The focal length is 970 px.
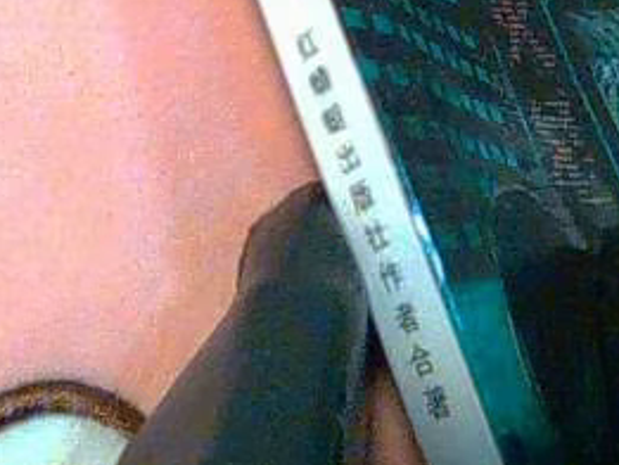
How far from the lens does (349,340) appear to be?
0.236 ft

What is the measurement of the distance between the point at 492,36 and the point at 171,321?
44mm

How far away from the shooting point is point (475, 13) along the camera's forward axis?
0.100 m

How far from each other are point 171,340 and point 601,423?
42 millimetres

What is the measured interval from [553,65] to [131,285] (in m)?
0.051

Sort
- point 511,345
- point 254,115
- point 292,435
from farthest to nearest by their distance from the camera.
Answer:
point 254,115, point 511,345, point 292,435

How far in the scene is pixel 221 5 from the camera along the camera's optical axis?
0.111 metres

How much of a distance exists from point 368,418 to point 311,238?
1.8 centimetres

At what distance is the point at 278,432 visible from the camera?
0.064 meters

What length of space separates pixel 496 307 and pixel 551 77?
0.100 feet

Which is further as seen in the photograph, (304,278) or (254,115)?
(254,115)

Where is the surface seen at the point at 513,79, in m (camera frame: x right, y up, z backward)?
(0.022, 0.016, -0.100)

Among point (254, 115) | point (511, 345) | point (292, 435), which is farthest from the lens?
point (254, 115)

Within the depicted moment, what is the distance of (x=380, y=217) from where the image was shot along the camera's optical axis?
0.088 m

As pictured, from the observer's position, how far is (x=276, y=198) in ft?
0.348

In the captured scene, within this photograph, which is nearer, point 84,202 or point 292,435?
point 292,435

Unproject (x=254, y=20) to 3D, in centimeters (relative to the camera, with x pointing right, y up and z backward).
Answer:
(-0.6, 2.5, -11.2)

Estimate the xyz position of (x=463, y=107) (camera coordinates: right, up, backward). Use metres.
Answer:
(0.015, 0.012, -0.095)

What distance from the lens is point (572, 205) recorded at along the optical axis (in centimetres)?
9.6

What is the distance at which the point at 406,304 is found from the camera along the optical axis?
0.088m

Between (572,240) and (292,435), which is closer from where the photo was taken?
(292,435)

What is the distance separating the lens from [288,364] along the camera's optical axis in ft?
0.224
